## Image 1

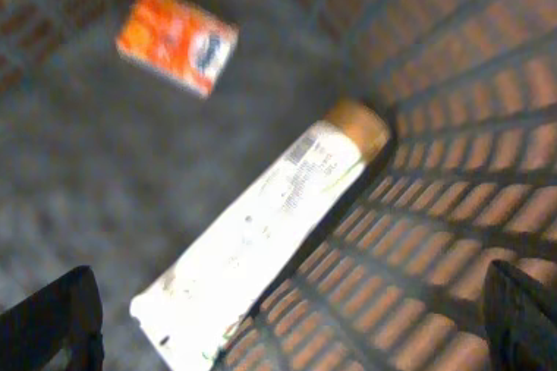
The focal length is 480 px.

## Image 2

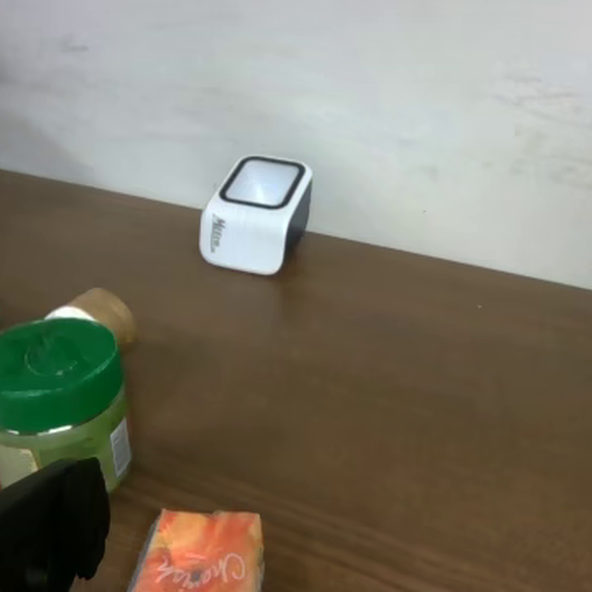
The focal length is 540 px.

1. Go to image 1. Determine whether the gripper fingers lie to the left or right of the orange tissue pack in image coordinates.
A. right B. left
A.
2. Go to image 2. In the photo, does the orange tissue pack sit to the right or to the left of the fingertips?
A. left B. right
A.
